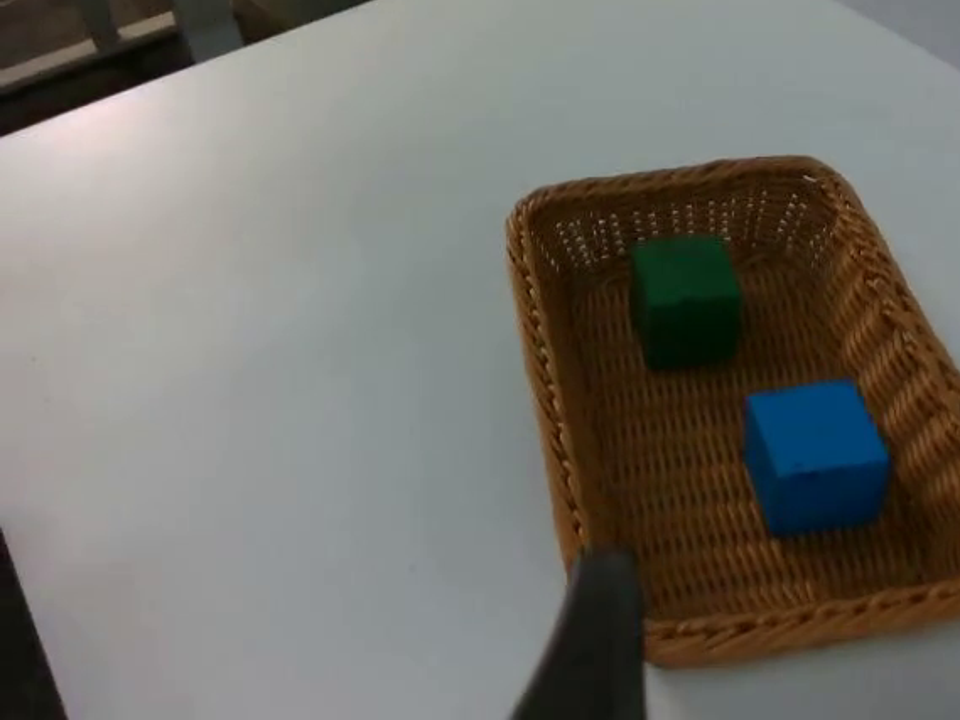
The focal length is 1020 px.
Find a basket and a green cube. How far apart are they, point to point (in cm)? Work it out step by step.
Basket: at (643, 445), depth ≈ 52.9 cm
Green cube: at (684, 285), depth ≈ 53.0 cm
Gap in the image plane ≈ 8.5 cm
Depth gap = 53.0 − 52.9 = 0.1 cm
Straight-line distance = √(gap in the image plane² + depth gap²) = √(8.5² + 0.1²) = 8.5 cm
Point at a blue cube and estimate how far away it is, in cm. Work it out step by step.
Location: (815, 449)
Opposite edges: (804, 387), (829, 528)
Apparent span = √((829 − 804)² + (528 − 387)²) = 143 px
Physical span ≈ 6.7 cm
Depth = focal length × physical span / apparent span = 1020 × 6.7 / 143 = 47.8 cm
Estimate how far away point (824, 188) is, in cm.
57.8
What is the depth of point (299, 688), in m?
0.460
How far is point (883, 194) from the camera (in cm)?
66.3
